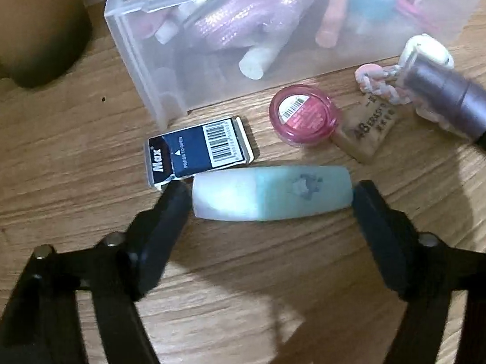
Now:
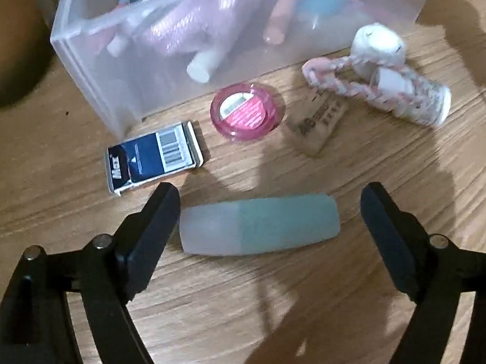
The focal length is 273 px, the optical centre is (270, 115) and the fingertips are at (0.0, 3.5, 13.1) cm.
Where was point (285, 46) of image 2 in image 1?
[337, 49]
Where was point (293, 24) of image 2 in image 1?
[345, 28]
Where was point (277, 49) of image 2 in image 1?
[330, 52]
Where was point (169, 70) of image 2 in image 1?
[220, 63]
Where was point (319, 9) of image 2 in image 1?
[371, 14]
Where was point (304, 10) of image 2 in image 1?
[356, 14]
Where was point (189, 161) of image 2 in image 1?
[239, 157]
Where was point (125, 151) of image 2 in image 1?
[168, 144]
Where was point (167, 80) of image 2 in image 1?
[217, 74]
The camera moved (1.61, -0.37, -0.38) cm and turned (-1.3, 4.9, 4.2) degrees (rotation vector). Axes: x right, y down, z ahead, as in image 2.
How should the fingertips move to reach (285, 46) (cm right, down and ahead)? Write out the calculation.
In image 1: (337, 49)
Lens distortion: too large to triangulate
Depth by eye ≈ 15.9 cm
Right of the camera = (x - centre x) * depth / focal length = (285 - 270) * 15.9 / 273 = 0.9 cm
Down from the camera = (y - centre y) * depth / focal length = (46 - 115) * 15.9 / 273 = -4.0 cm
From the fingertips = (right, down, depth) - fingertips = (0.9, -4.0, 15.9) - (0.0, 3.5, 13.1) = (0.9, -7.5, 2.8) cm
Is that point where the fingertips would close? no
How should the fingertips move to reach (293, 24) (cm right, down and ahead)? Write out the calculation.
In image 1: (345, 28)
Lens distortion: too large to triangulate
Depth by eye ≈ 14.6 cm
Right of the camera ≈ 1.3 cm
Down from the camera ≈ -5.1 cm
From the fingertips = (right, down, depth) - fingertips = (1.3, -5.1, 14.6) - (0.0, 3.5, 13.1) = (1.3, -8.6, 1.5) cm
Is that point where the fingertips would close? no
